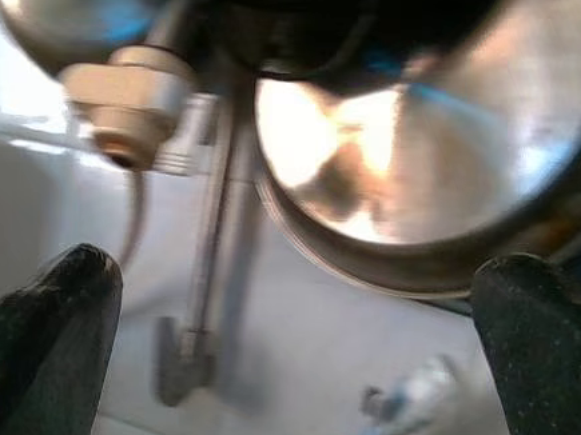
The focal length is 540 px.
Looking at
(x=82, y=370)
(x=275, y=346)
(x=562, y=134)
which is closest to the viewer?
(x=82, y=370)

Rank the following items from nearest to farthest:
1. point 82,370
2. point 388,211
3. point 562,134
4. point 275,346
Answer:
point 82,370, point 562,134, point 388,211, point 275,346

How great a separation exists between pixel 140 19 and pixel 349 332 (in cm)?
27.4

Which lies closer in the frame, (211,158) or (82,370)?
(82,370)

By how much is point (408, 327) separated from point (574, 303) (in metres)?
0.354

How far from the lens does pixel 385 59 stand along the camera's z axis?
351mm

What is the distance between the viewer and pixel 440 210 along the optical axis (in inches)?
13.28

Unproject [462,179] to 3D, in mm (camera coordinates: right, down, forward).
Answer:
(102, -22, 332)

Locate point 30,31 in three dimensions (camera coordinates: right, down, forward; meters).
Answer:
(-0.174, -0.125, 0.356)

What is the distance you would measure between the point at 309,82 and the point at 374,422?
0.752 feet

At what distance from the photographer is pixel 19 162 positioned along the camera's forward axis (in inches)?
19.45

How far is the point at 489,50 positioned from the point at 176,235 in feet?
0.899

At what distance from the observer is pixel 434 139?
33.9 cm

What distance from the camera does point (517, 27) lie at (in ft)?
1.055

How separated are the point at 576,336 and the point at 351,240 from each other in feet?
0.950

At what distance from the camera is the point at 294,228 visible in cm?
41.2

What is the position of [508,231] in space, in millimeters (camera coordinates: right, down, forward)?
(129, 9, 332)

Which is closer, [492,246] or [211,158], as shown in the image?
[492,246]

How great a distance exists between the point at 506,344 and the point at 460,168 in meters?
0.255

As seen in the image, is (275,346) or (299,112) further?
(275,346)

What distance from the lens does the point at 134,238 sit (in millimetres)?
387

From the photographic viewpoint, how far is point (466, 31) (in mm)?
331

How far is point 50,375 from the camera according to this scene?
2.57 inches
